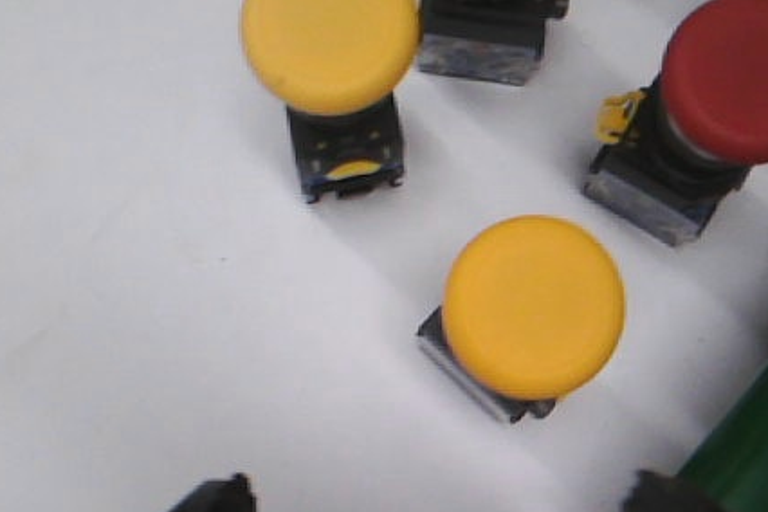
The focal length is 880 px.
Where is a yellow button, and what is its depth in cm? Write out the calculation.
Location: (327, 11)
Edge pixels: (242, 27), (419, 27)
Apparent size = 419 - 242 = 177 px
Actual size: about 3.7 cm
Depth = focal length * actual size / apparent size = 880 * 3.7 / 177 = 18.4 cm
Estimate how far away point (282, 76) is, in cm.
18.7
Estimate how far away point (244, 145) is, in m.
0.262
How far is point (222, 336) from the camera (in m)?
0.253
